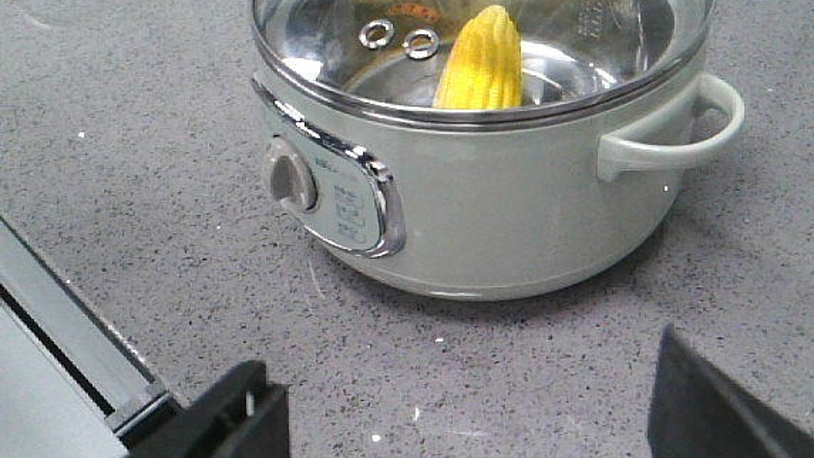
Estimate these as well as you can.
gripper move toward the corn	1.2 centimeters right / 1.2 centimeters up / 31.5 centimeters forward
